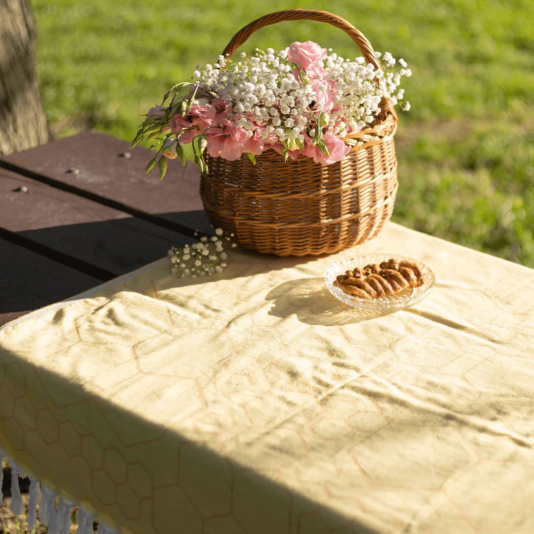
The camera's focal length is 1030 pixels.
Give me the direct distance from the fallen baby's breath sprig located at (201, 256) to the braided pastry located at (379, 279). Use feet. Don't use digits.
One foot.

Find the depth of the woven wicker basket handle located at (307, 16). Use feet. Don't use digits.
Five feet.

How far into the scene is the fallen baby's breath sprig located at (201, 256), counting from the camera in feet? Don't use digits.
Six feet.

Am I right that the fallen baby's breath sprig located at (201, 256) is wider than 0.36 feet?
No.

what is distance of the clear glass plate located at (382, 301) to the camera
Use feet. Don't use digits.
Five feet.

